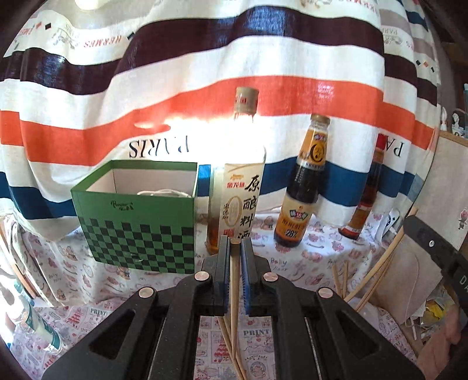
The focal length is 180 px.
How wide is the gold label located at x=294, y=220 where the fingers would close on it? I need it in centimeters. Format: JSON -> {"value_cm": 5.5}
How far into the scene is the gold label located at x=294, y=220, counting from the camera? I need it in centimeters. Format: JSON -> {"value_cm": 30.0}
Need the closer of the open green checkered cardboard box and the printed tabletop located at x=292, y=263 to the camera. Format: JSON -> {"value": "open green checkered cardboard box"}
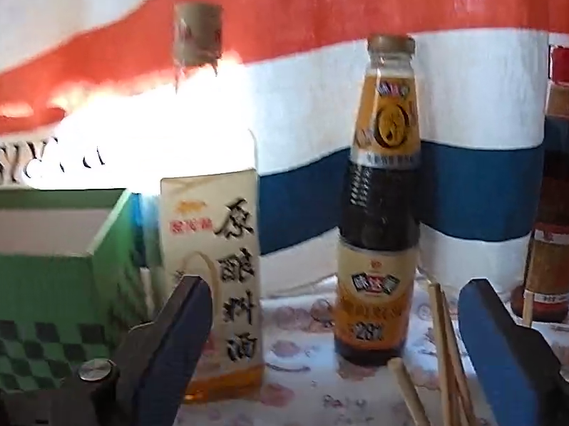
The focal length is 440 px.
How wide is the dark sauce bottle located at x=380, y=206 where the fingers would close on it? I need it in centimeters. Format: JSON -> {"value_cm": 5.1}
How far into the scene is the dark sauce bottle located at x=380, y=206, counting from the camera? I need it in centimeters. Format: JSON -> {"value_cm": 29.0}
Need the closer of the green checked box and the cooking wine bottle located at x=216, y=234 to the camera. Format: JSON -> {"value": "green checked box"}
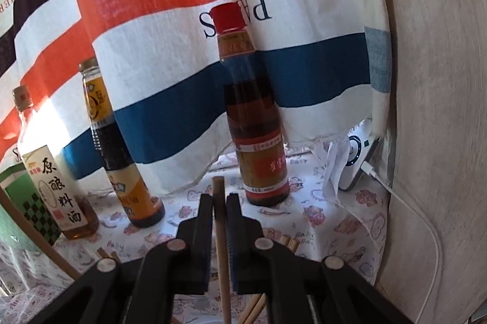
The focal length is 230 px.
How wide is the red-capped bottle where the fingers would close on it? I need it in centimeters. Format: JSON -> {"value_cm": 5.7}
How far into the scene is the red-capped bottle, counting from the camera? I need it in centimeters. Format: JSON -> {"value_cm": 25.7}
